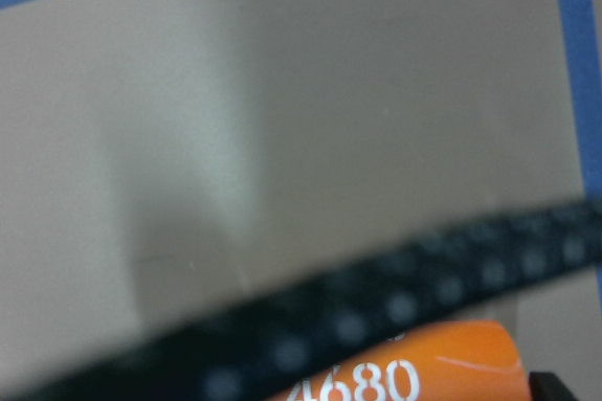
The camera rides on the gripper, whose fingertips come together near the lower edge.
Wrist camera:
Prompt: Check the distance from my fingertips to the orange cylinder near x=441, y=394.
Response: roughly 3.5 centimetres

